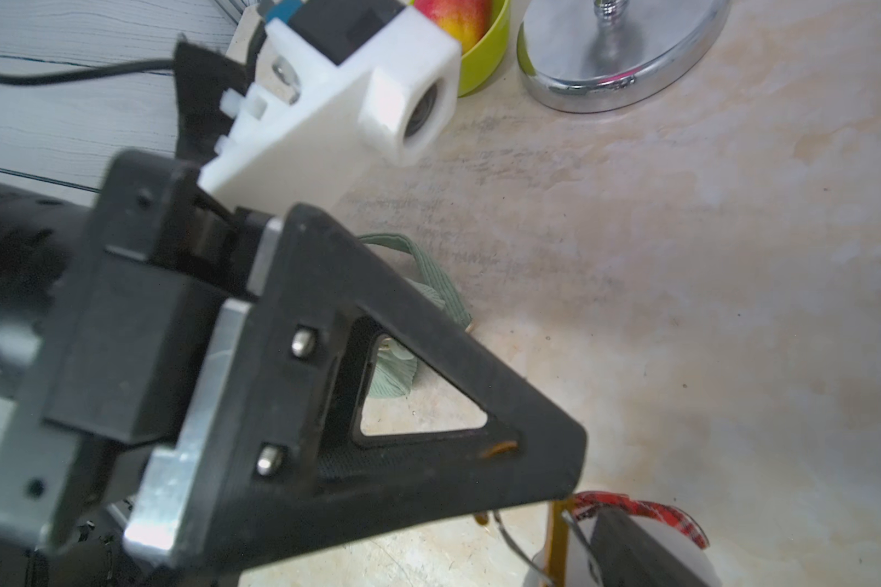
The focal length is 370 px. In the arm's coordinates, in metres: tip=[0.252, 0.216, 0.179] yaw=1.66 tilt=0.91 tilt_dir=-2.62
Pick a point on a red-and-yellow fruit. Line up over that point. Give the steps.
Red-and-yellow fruit: pixel (451, 3)
Where the gripper would land: (419, 514)
Gap right in the picture: about -0.025 m, after correcting for the viewing angle (in raw pixels, the point is right of the landing spot)
Gap up in the picture: about 0.324 m
Picture right, in the arm's axes = (cos(yaw), sin(yaw)) = (cos(1.66), sin(1.66)) = (-0.089, 0.996)
Picture up, in the arm's axes = (-sin(yaw), cos(yaw)) = (-0.996, -0.089)
Move = gap right * picture right + gap up * picture up = -0.025 * (-0.089, 0.996) + 0.324 * (-0.996, -0.089) = (-0.320, -0.054) m
Goal = tip + move = (0.252, 0.216) + (-0.320, -0.054) = (-0.068, 0.162) m
Distance to move = sqrt((-0.320)^2 + (-0.054)^2) = 0.325 m
Lined up to begin with (within 0.02 m)? 0.325 >= 0.02, so no
